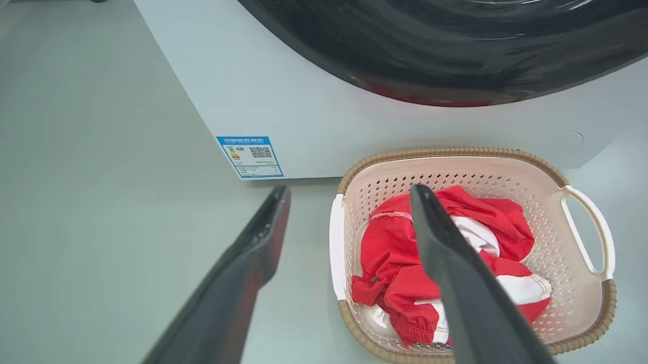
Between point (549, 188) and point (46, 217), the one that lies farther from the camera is point (46, 217).
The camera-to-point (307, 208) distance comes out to fifty-one centimetres.
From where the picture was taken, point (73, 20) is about eighty-four centimetres away.
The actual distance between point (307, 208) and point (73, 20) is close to eighty-eight centimetres.
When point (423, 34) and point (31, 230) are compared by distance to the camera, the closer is point (423, 34).
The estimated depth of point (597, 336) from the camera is twenty-six centimetres.
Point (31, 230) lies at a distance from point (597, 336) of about eighty centimetres.
